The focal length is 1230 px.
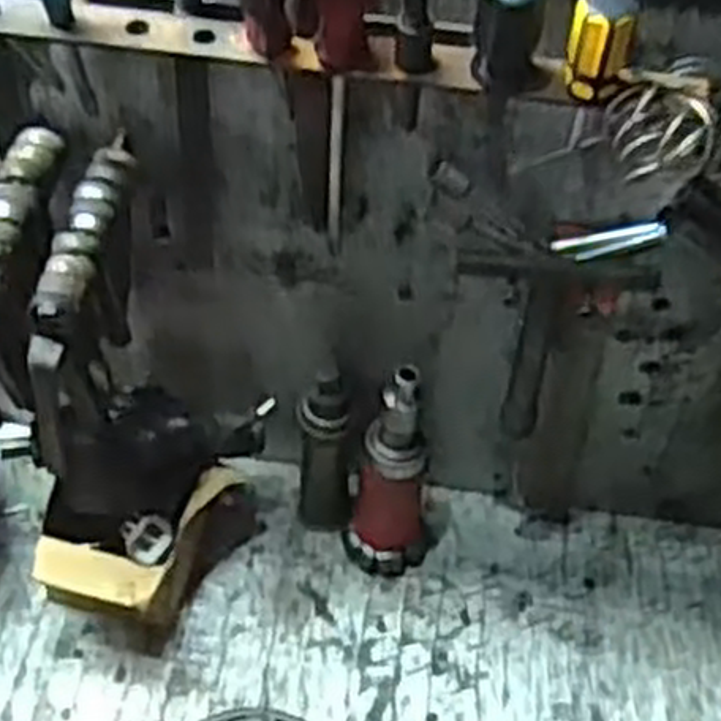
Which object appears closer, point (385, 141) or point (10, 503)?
point (385, 141)

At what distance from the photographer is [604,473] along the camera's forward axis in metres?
0.752

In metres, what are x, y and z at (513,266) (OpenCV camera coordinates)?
(0.072, -0.045, 0.584)

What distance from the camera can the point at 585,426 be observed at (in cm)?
71.8

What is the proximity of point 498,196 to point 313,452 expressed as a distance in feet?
0.693

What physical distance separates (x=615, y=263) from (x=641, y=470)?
20.7 centimetres

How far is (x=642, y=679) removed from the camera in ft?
2.347

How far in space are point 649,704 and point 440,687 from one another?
0.115 metres

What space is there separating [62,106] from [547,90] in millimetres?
244

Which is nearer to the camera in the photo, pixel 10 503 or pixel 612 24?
pixel 612 24

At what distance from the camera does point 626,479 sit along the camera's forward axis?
0.752 m

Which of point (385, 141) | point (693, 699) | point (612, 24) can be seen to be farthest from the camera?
point (693, 699)

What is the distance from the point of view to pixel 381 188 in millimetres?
602

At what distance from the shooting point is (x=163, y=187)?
0.626 metres

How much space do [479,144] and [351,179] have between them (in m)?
0.069

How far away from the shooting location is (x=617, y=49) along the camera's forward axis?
0.471 metres

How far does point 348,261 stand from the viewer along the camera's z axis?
2.131 ft

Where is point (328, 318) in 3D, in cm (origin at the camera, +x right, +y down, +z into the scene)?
(-1.8, -2.4, 69.3)

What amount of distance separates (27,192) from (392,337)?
22.0cm

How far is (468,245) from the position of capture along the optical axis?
58.8 centimetres

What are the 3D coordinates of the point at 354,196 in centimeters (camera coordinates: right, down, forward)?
(-0.3, -8.2, 61.0)

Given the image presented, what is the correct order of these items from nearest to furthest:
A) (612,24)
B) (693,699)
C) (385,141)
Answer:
(612,24), (385,141), (693,699)

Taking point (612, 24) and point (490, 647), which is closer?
point (612, 24)
